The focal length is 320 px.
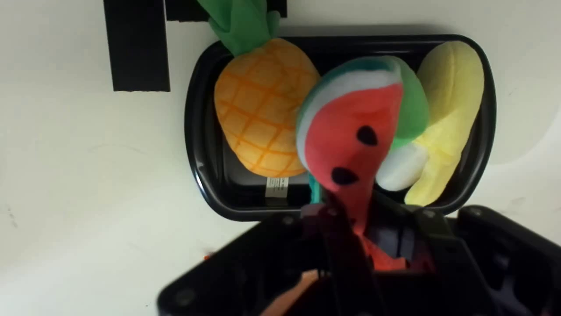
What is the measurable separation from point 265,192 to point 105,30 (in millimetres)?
197

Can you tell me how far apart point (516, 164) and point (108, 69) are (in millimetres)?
384

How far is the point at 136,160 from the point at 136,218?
0.058 meters

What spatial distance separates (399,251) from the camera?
0.101 metres

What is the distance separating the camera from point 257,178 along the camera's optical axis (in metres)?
0.305

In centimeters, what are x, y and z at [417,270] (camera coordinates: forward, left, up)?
(9.4, -3.9, -3.2)

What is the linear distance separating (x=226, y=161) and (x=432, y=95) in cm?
17.9

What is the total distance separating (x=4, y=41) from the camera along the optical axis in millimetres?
273

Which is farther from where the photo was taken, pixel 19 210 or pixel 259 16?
pixel 19 210

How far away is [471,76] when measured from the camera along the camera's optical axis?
227 mm

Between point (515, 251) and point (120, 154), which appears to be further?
point (120, 154)

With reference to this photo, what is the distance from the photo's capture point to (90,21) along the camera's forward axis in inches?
10.67

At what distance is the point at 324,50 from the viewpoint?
0.258 m

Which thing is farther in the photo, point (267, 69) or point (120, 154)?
point (120, 154)

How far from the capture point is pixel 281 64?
0.703ft

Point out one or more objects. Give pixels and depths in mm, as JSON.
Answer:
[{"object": "black tray", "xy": [246, 215], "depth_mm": 290}, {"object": "yellow banana", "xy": [456, 87], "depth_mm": 226}, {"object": "pineapple", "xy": [263, 105], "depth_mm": 211}]

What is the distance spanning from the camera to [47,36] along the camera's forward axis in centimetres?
27.3

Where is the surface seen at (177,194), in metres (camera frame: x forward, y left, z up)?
(0.308, 0.101, -0.034)
